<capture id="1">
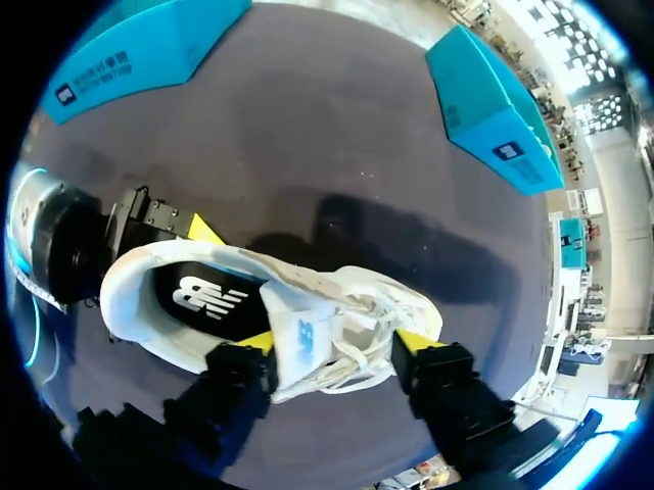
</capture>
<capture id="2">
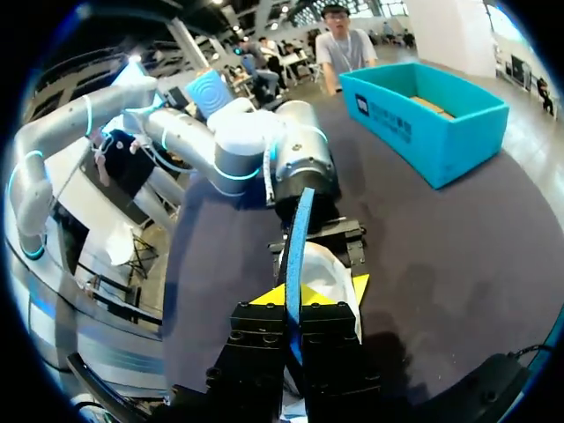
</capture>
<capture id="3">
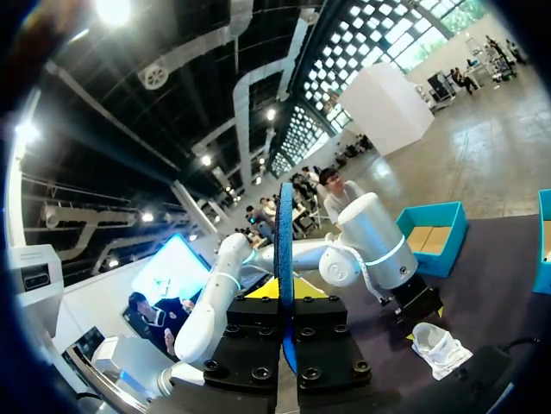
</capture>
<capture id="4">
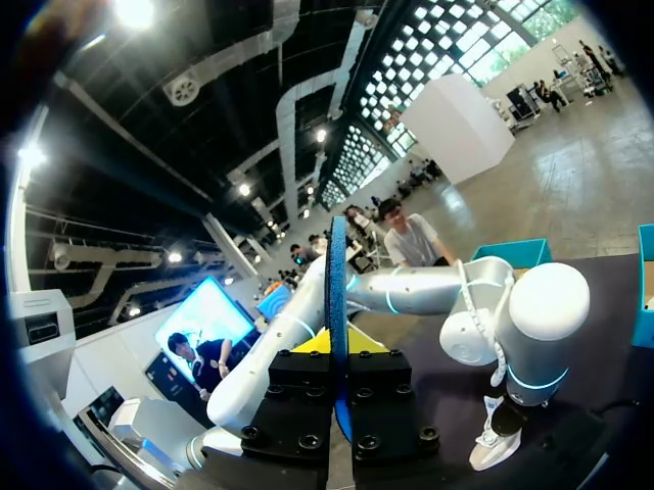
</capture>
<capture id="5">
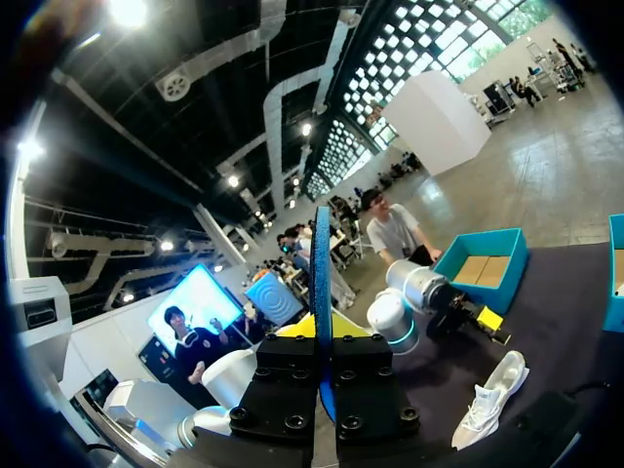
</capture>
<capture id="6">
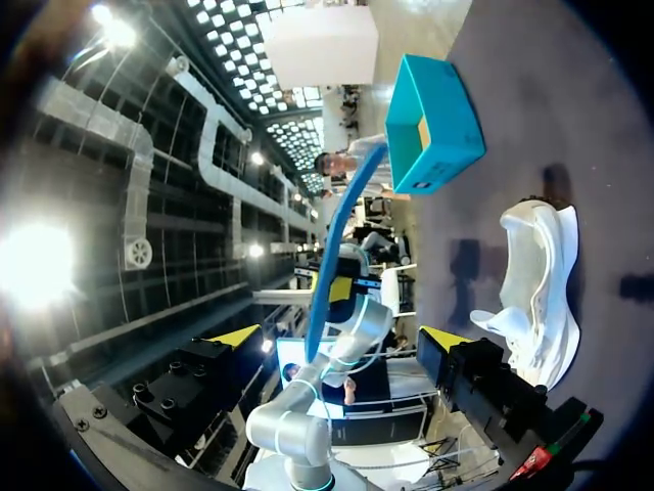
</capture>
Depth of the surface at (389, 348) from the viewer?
3612 mm
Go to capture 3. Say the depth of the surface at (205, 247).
5792 mm
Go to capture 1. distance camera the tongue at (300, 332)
100 mm
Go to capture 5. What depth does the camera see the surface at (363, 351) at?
77 mm
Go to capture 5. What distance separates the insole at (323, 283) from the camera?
97 mm
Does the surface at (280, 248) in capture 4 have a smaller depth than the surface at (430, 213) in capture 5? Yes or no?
no
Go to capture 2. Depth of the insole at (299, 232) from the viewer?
102 mm
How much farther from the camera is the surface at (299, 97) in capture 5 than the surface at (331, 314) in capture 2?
4931 mm
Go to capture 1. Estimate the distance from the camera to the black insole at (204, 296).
137 mm
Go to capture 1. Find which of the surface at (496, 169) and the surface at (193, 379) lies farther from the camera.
the surface at (496, 169)
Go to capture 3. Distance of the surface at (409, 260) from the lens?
258 mm
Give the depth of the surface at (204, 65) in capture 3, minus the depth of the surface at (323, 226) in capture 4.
-3879 mm
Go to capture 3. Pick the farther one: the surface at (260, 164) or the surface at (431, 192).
the surface at (260, 164)
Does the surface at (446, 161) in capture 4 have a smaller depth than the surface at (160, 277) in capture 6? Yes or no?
no
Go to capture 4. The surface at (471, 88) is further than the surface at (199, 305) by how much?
2060 mm
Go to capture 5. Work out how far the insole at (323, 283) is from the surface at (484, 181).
4188 mm
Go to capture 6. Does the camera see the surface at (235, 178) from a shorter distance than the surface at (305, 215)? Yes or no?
yes
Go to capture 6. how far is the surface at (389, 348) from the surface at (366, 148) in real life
3374 mm
